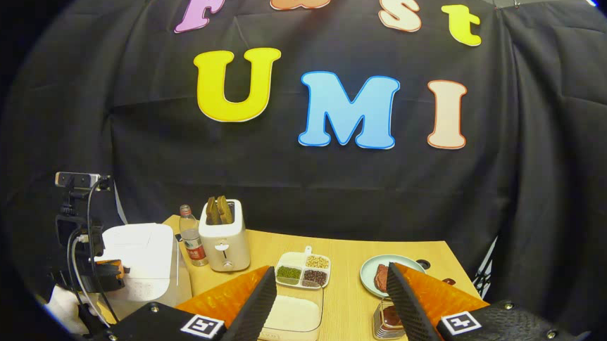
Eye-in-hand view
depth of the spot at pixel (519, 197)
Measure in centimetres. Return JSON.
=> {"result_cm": 58.4}
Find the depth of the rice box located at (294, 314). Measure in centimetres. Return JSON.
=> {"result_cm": 41.9}
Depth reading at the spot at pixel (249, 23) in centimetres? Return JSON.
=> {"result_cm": 68.4}
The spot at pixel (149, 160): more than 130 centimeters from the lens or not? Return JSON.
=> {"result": false}
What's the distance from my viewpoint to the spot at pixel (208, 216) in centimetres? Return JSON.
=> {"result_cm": 58.5}
